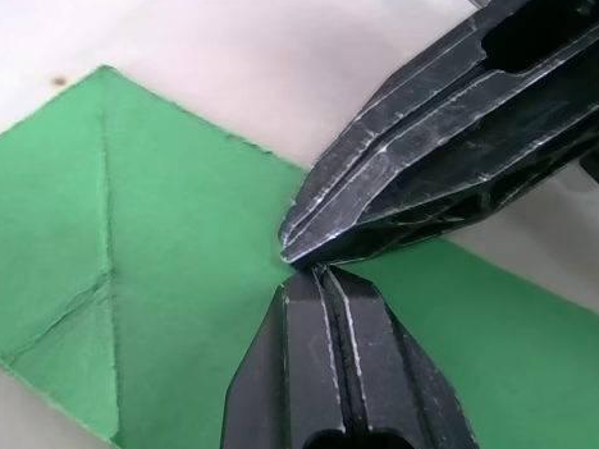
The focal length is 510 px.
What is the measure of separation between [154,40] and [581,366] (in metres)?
0.129

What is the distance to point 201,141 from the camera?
117 millimetres

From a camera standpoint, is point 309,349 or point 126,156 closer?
point 309,349

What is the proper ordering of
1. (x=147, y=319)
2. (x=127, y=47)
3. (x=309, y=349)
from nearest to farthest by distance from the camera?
(x=309, y=349) → (x=147, y=319) → (x=127, y=47)

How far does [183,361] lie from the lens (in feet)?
0.289

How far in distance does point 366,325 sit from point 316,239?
0.027 meters

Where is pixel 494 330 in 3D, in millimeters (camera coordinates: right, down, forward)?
(39, 21, 100)

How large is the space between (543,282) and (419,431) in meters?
0.063

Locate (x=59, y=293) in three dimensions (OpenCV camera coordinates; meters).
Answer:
(-0.045, 0.013, 0.092)

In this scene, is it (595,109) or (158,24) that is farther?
(158,24)

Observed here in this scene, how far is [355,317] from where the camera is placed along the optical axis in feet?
0.237

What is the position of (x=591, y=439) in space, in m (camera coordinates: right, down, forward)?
(0.053, 0.039, 0.089)

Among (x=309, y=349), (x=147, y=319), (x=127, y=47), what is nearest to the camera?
(x=309, y=349)

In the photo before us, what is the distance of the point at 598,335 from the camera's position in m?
0.101

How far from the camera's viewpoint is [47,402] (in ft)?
0.274

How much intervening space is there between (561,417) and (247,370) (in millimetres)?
62

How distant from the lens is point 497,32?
0.096 meters

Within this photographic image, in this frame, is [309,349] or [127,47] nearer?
[309,349]

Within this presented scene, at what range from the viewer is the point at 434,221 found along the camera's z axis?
0.094m

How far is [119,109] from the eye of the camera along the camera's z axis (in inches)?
4.73

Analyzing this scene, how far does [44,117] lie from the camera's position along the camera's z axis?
0.382ft

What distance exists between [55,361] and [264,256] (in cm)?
4.3

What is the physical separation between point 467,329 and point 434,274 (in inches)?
0.52
